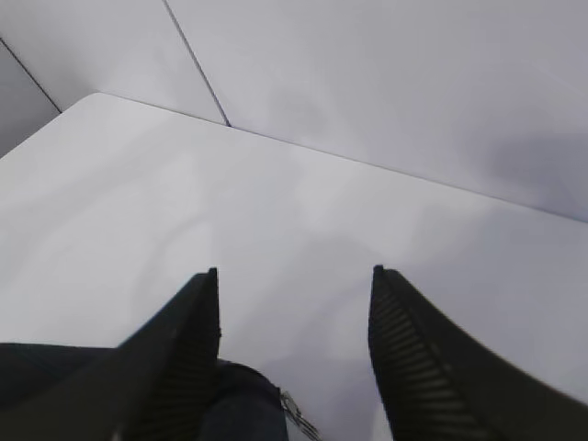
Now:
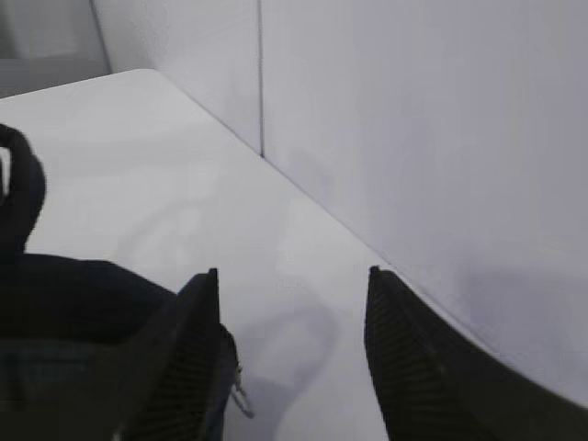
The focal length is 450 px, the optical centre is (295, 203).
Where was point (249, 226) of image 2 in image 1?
[241, 200]
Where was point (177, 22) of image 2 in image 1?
[87, 30]
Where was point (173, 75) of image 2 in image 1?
[114, 89]
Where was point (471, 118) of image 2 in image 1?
out of view
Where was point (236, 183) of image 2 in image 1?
[213, 164]
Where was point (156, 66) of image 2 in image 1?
[97, 88]
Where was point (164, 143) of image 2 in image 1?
[130, 158]
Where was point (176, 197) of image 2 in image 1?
[159, 205]
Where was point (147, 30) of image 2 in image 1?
[69, 56]
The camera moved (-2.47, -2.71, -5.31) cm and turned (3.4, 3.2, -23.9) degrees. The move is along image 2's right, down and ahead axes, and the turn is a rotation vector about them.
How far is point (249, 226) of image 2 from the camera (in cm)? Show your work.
In image 1: (241, 200)
Lens distortion: small
Without the rotation = (241, 200) rotated by (-3.4, -3.2, 23.9) degrees = (216, 199)
Shift in x = 216 - 249 = -33 px
Pixels from centre = 216 - 295 = -79 px
Depth = (focal length * move right - pixels from centre * move ahead) / shift = (450 * (-2.47) - (-79) * (-5.31)) / (-33) = (-1111.5 - 419.49) / (-33) = -1530.99 / (-33) = 46.4 cm
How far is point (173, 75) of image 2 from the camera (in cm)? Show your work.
In image 1: (114, 89)
Lens distortion: small
Without the rotation = (114, 89) rotated by (-3.4, -3.2, 23.9) degrees = (145, 46)
Shift in y = 46 - 75 = -29 px
Pixels from centre = 46 - 203 = -157 px
Depth = (focal length * move down - pixels from centre * move ahead) / shift = (450 * (-2.71) - (-157) * (-5.31)) / (-29) = (-1219.5 - 833.67) / (-29) = -2053.17 / (-29) = 70.8 cm
